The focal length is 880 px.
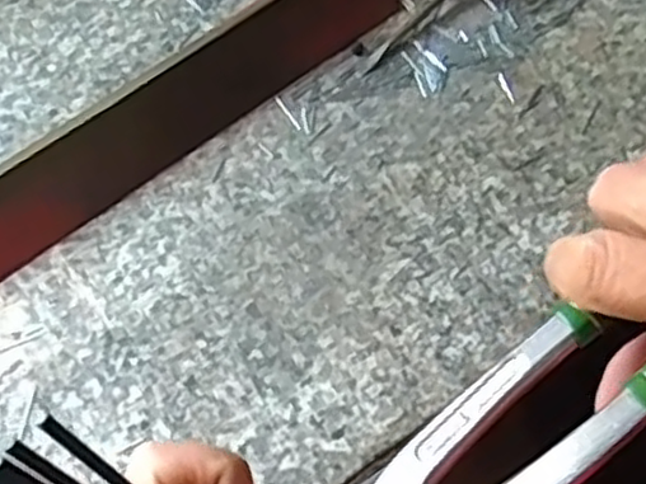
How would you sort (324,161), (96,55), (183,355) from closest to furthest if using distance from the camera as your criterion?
(183,355) < (324,161) < (96,55)

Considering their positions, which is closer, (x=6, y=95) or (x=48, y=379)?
(x=48, y=379)

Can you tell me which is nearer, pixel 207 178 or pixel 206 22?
pixel 207 178

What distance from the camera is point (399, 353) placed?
13.44 inches

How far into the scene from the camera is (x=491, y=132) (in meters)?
0.386

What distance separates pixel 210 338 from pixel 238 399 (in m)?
0.028

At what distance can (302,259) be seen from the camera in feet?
1.194

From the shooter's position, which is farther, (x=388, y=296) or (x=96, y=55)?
(x=96, y=55)

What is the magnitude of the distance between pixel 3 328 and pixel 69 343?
29mm

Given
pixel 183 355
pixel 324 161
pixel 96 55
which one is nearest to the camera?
pixel 183 355

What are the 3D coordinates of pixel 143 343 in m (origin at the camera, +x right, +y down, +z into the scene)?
(-0.071, 0.040, 0.353)

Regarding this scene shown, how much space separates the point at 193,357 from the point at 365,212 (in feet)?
0.304

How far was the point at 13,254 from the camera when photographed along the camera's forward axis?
0.373m

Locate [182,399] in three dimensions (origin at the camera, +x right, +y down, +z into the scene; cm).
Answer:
(-5.3, 6.0, 34.0)

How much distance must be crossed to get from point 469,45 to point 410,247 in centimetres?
11.0

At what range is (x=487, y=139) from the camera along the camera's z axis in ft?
1.262

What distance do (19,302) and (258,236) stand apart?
10.0 cm

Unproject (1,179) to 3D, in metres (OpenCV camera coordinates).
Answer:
(-0.132, -0.026, 0.371)

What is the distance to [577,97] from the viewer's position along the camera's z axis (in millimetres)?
391

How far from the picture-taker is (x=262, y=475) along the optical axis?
32.3 cm

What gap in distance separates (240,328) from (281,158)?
81 mm

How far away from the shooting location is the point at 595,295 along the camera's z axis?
0.223m

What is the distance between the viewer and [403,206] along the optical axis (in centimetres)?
37.2
